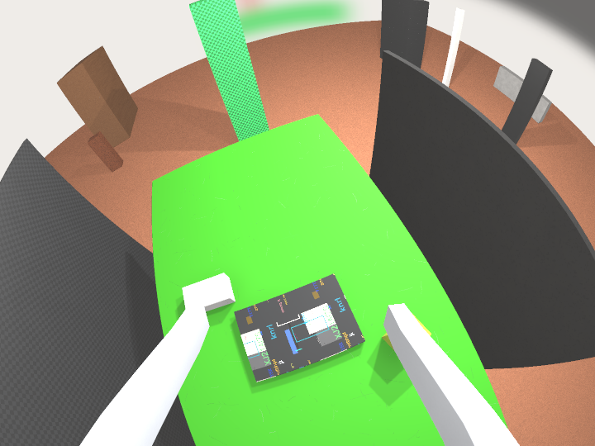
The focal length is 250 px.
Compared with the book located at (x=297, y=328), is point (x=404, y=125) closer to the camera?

No

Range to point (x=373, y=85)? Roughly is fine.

220 cm

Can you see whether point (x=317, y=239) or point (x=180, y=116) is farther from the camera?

Point (x=180, y=116)

